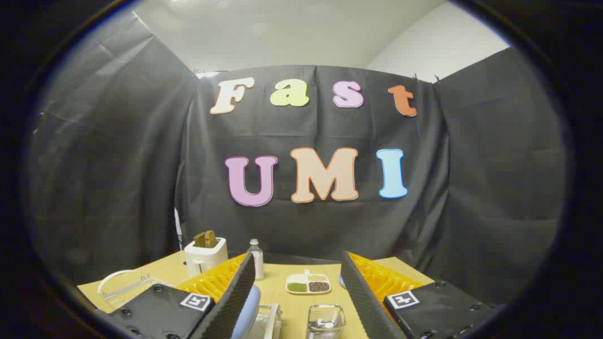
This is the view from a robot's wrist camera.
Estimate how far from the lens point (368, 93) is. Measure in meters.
1.087 m.
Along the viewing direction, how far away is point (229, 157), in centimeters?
Maybe 103.0 cm.
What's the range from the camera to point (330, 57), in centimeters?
That's 217.0 cm.
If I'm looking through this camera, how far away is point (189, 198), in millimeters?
Its depth is about 983 mm.
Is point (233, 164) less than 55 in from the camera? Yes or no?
yes
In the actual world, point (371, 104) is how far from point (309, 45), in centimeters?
Estimated: 184.2 cm.
